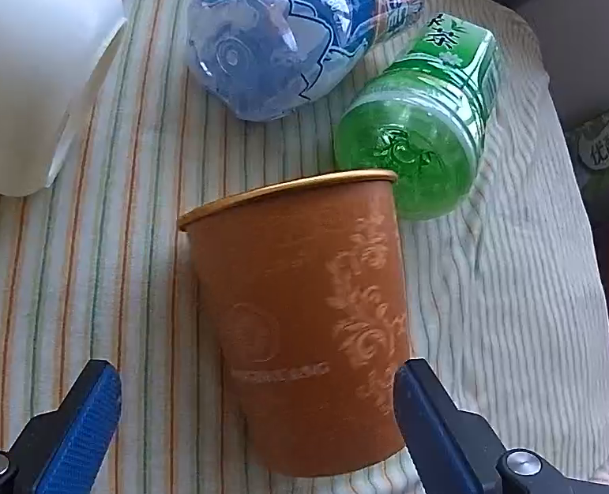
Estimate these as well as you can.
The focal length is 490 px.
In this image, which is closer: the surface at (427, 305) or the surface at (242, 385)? the surface at (242, 385)
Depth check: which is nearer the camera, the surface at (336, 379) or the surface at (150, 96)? the surface at (336, 379)
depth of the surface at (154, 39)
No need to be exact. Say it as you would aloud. eight inches
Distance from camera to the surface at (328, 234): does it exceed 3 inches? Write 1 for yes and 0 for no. 1
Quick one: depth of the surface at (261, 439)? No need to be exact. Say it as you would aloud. six inches
